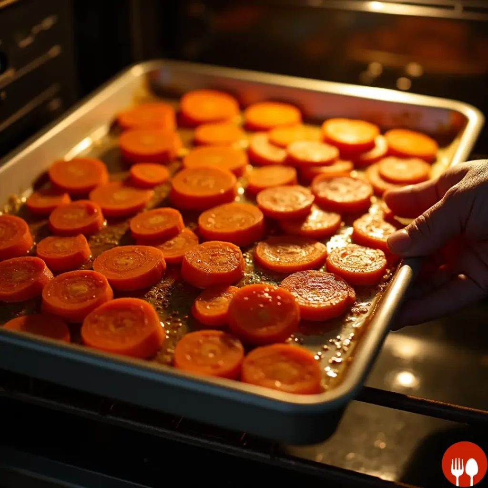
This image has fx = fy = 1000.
Along whichever side is longest, how long is the carrot slice with ridged edge @ (124,329)?
1.6 inches.

